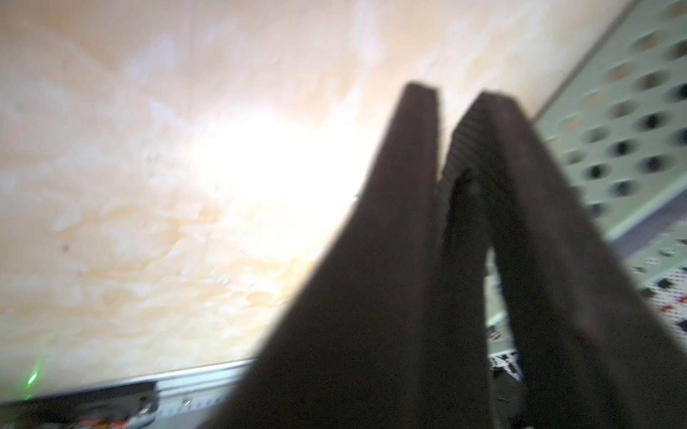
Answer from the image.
**Depth check: is the point at [527, 162] in front of the point at [123, 246] from the camera's point of view? Answer in JSON.**
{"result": true}

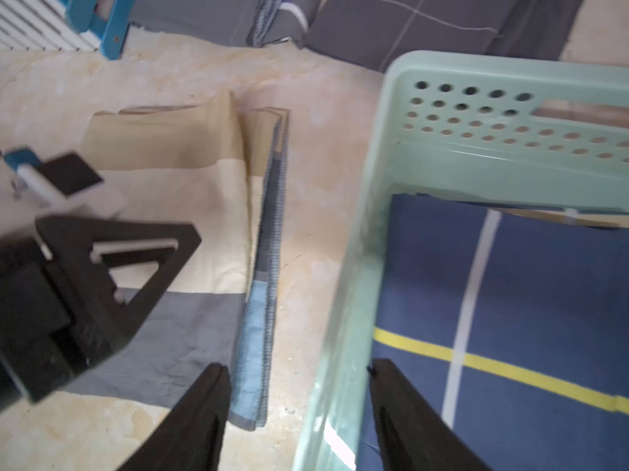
**Depth check: is the point at [464, 58] in front of the point at [554, 355] from the camera's point of view? Answer in JSON.**
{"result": true}

